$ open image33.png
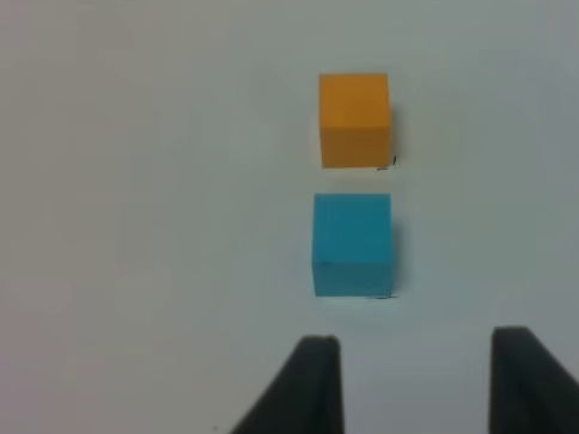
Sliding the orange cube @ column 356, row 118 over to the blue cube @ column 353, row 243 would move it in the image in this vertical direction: down.
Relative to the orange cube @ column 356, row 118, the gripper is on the right.
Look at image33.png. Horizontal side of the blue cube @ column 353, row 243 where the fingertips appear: right
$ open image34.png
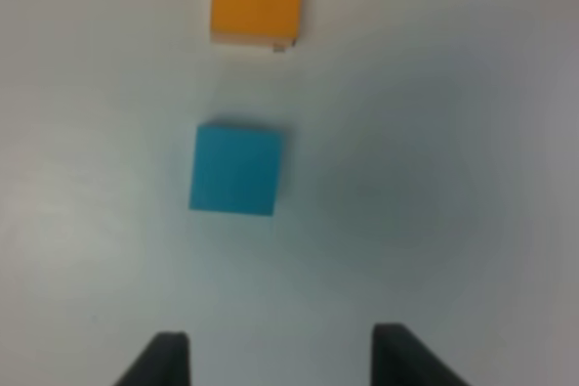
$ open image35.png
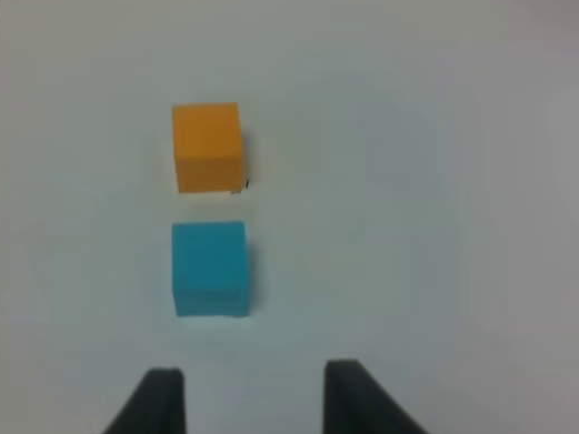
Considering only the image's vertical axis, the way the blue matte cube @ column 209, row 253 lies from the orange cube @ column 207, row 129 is down.
